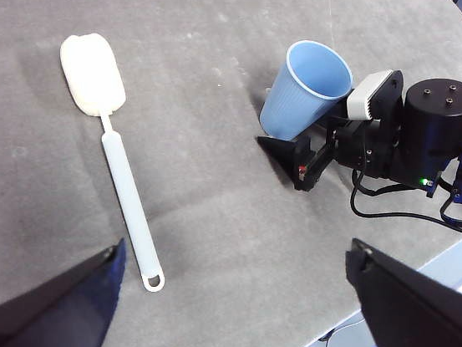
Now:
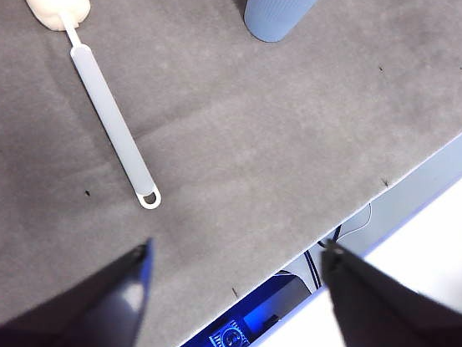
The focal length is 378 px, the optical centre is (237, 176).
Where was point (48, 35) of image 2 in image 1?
[83, 119]
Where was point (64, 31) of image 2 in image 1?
[99, 117]
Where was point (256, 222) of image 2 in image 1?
[254, 315]
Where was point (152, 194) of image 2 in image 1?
[157, 277]
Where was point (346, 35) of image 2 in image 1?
hidden
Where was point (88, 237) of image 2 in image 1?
hidden
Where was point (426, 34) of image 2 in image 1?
hidden
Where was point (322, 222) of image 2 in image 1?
[320, 321]
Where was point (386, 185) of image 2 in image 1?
hidden
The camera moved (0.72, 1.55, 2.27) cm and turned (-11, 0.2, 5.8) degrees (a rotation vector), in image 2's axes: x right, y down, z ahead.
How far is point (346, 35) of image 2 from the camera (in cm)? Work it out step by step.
Same point in image 1: hidden, so can't triangulate
Depth by eye ~ 49.8 cm
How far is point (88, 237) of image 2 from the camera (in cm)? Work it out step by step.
Same point in image 1: hidden, so can't triangulate
Depth by eye ~ 31.7 cm
